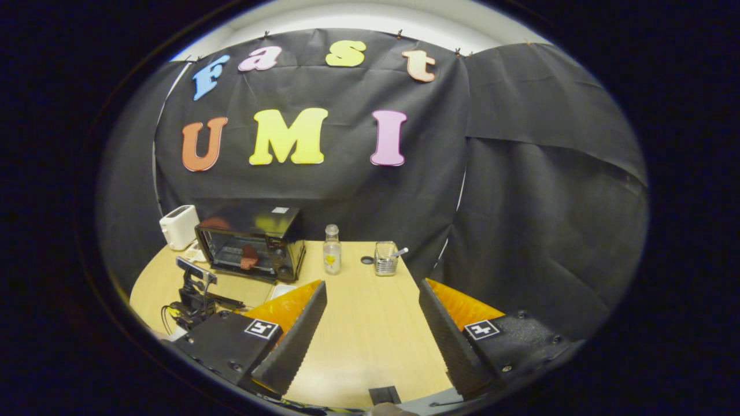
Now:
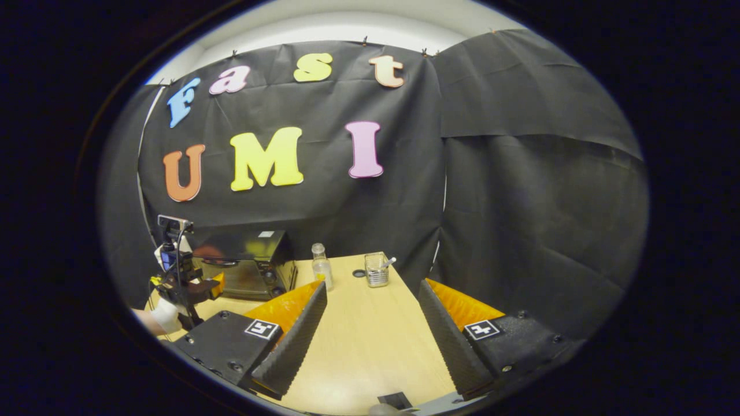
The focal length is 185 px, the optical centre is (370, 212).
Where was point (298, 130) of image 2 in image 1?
[324, 112]
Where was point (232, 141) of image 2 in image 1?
[256, 116]
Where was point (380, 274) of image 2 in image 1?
[388, 263]
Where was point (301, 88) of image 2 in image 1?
[332, 71]
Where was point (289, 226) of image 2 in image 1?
[304, 205]
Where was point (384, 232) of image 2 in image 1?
[397, 222]
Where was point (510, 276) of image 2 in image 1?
[512, 282]
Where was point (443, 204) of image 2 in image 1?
[457, 202]
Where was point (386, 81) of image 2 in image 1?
[417, 75]
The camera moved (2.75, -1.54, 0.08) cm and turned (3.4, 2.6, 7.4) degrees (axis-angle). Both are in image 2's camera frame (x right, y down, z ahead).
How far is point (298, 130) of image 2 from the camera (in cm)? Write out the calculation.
Match in image 1: (324, 112)
Lens distortion: too large to triangulate
Estimated depth ~ 70.5 cm
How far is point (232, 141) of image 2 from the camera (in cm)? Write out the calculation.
Match in image 1: (256, 116)
Lens distortion: too large to triangulate
Estimated depth ~ 61.3 cm
